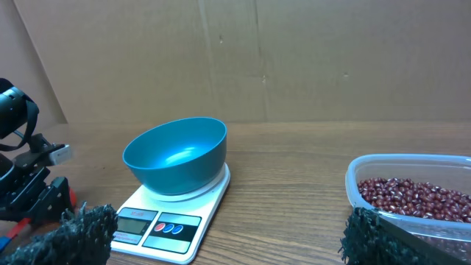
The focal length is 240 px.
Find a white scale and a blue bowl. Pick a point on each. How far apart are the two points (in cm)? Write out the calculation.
White scale: pixel (164, 221), depth ≈ 33.9 cm
Blue bowl: pixel (174, 157), depth ≈ 46.0 cm
Difference in the image plane ≈ 7.9 cm
Depth difference = 46.0 - 33.9 = 12.1 cm
Straight-line distance = √(difference in the image plane² + depth difference²) = √(7.9² + 12.1²) = 14.5 cm
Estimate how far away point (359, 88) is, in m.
0.544
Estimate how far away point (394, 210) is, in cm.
25.9
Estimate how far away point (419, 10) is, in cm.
45.0
